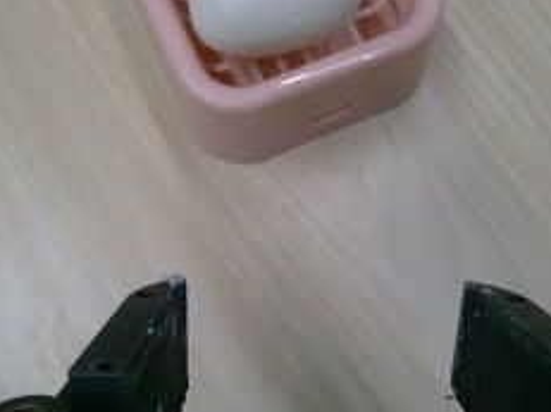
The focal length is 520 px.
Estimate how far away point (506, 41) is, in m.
0.186
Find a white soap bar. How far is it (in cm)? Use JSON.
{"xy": [249, 22], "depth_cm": 14.3}
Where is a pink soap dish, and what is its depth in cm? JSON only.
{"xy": [265, 103], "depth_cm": 14.9}
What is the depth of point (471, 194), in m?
0.176
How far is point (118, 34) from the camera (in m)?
0.187
